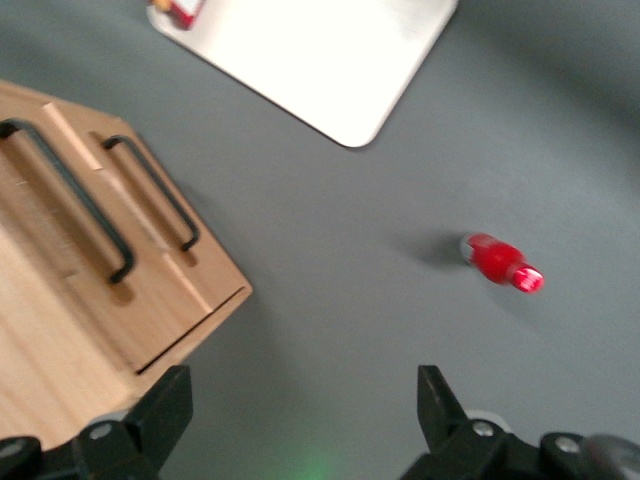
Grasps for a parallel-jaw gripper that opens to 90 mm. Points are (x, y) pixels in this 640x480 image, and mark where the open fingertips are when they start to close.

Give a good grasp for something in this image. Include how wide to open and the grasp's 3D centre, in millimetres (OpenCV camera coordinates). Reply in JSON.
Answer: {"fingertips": [[504, 294], [527, 251]], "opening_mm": 55, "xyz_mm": [215, 37, 433]}

